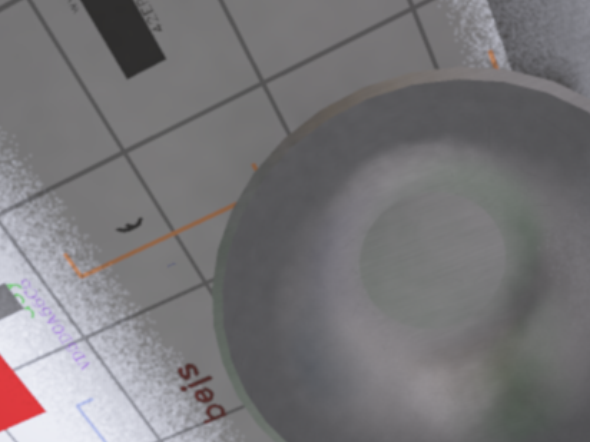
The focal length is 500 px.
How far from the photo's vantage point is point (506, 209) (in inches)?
6.96

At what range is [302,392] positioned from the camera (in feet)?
0.588

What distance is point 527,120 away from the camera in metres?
0.145

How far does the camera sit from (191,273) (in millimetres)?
206

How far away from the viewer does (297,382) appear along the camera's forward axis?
0.180m

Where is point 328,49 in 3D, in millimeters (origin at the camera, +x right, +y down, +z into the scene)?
(12, -59, 175)

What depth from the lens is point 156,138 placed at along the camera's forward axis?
19.2cm

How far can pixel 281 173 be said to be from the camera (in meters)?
0.150

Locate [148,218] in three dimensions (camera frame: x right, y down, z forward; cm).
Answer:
(-5.4, -0.1, 20.1)

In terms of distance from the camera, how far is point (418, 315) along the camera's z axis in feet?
0.637

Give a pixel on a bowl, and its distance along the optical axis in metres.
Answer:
(453, 285), 0.189 metres
